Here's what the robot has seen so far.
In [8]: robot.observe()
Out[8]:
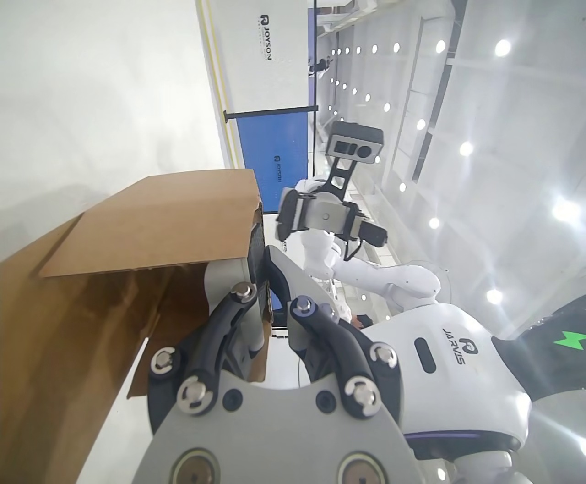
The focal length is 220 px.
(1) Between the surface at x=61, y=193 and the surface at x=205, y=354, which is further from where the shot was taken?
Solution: Of the surface at x=205, y=354 and the surface at x=61, y=193, the more remote from the camera is the surface at x=61, y=193.
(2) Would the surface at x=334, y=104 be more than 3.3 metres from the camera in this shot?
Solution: Yes.
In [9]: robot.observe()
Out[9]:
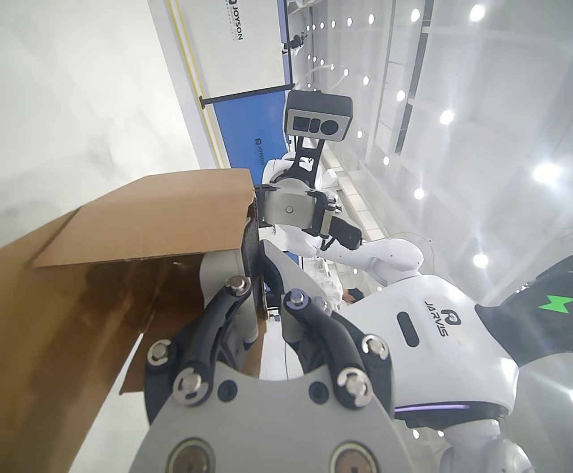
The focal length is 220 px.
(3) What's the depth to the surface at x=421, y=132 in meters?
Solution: Seen from the camera, the surface at x=421, y=132 lies at a depth of 4.534 metres.
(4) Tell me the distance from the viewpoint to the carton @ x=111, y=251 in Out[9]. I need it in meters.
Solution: The carton @ x=111, y=251 in Out[9] sits 0.085 metres from the camera.
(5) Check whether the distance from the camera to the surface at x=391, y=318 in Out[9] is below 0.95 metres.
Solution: Yes.
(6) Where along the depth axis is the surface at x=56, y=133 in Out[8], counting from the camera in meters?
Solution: The depth of the surface at x=56, y=133 in Out[8] is 0.155 metres.
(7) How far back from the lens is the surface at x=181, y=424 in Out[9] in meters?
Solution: The depth of the surface at x=181, y=424 in Out[9] is 0.051 metres.
